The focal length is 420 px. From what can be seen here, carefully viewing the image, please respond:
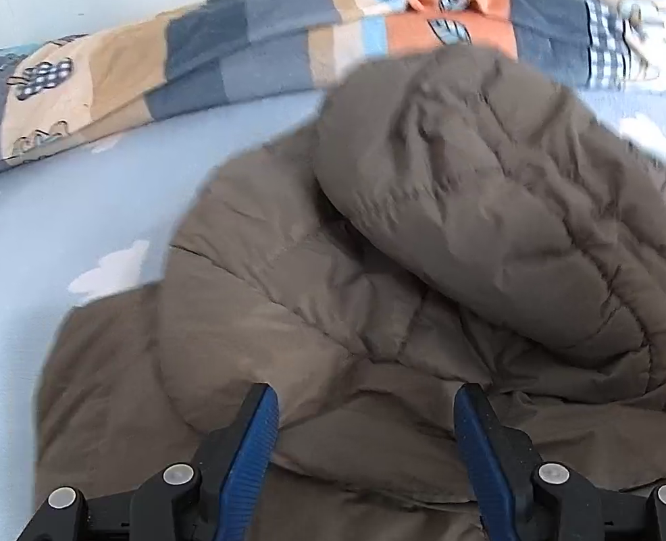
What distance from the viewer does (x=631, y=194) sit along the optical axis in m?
0.135

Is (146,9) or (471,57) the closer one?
(471,57)

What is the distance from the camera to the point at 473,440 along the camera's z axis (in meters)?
0.091

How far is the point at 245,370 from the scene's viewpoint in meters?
0.128

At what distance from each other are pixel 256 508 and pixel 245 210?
0.114m

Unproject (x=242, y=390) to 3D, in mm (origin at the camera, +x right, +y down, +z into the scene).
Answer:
(-29, 37, 124)

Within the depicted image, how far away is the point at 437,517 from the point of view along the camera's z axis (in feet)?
0.327

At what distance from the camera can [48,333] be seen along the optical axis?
270mm

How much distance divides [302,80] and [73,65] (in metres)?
0.339

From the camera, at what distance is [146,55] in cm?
45.9

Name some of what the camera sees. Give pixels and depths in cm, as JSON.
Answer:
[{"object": "patchwork duvet", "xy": [249, 31], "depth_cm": 45.3}, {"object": "brown quilted puffer jacket", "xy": [438, 308], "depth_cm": 14.4}]

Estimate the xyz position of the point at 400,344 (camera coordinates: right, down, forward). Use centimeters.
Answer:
(2.3, 2.5, 13.7)

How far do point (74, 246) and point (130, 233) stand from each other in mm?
68

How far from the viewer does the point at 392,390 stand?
127mm

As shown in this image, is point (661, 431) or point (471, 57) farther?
point (471, 57)

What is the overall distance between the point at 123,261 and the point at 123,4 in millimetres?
831

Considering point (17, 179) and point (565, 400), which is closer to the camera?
point (565, 400)

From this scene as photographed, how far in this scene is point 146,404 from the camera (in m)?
0.143
